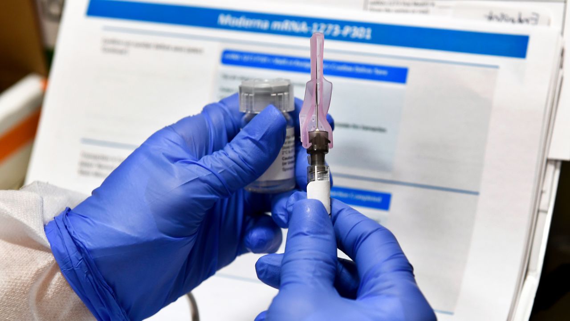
Camera-to-point at (120, 229) range?
Around 10.4 in
Straight-line distance, the gray vial cap at (266, 95) to the vaccine vial at (286, 105)?
Around 0.4 in
Are the camera and the vaccine vial less than 6 in apart? Yes or no?
No
how much behind the point at (254, 161) is the point at (194, 6)
Around 3.5 in
